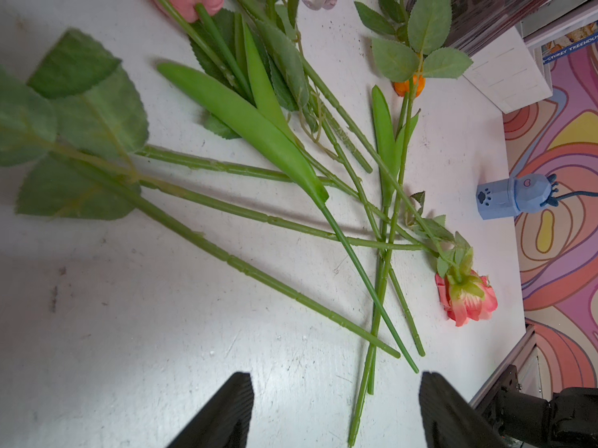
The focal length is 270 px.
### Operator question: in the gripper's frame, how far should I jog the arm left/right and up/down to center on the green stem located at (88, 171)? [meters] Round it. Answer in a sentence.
The alignment correction needed for the green stem located at (88, 171) in the gripper's own frame is 0.09 metres to the left and 0.06 metres up.

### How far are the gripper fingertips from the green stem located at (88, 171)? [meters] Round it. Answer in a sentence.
The separation between the fingertips and the green stem located at (88, 171) measures 0.12 metres.

